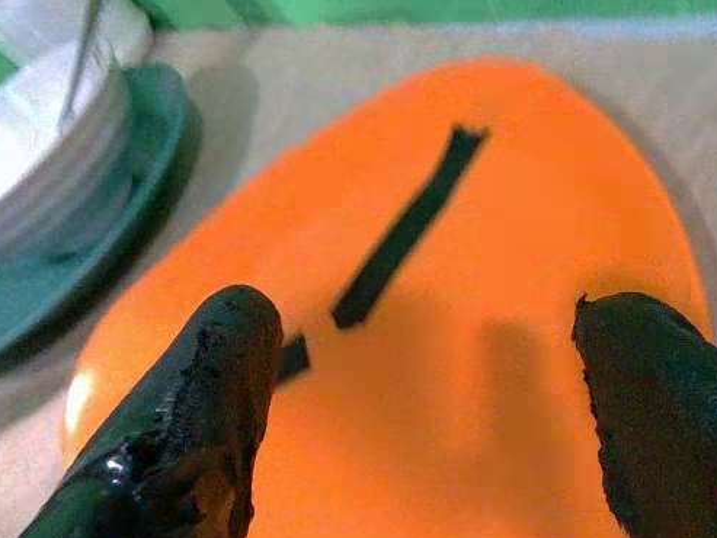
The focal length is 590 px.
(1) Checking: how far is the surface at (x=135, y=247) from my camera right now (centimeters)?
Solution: 31.7 cm.
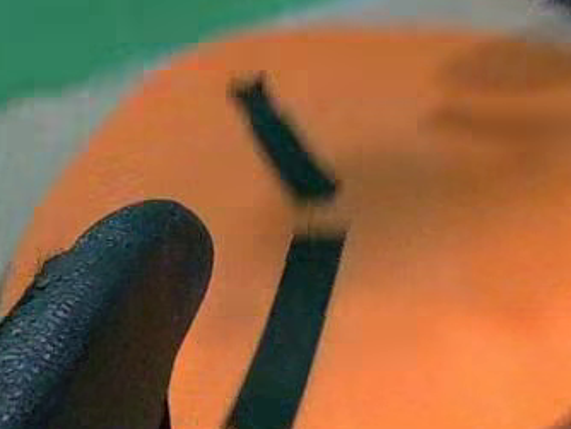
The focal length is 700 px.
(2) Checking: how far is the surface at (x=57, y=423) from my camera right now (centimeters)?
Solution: 6.5 cm.
